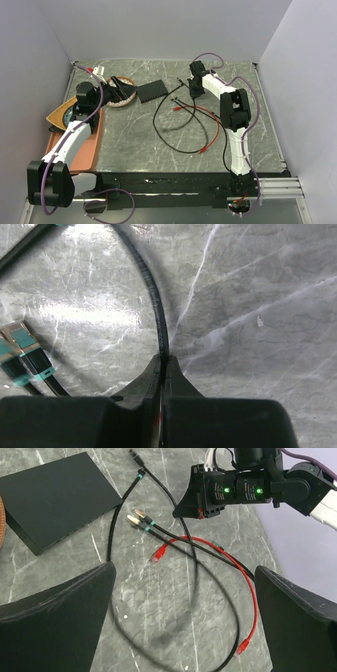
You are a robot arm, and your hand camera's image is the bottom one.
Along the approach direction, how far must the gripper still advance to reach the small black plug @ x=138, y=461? 37.5 cm.
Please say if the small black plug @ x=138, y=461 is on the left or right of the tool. Left.
